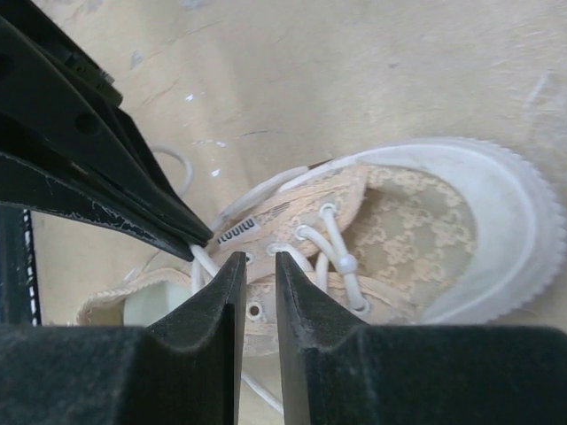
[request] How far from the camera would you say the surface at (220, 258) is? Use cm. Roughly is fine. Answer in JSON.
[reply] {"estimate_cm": 19}
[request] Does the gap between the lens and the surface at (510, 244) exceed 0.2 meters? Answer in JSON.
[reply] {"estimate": false}
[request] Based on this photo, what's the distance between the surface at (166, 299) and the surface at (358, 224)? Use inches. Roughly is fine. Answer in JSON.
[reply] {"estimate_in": 4}
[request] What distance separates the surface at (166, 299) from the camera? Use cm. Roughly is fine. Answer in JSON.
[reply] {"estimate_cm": 21}
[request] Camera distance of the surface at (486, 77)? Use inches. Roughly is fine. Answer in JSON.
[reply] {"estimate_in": 8}
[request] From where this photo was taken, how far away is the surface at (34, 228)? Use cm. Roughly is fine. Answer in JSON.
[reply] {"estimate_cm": 38}
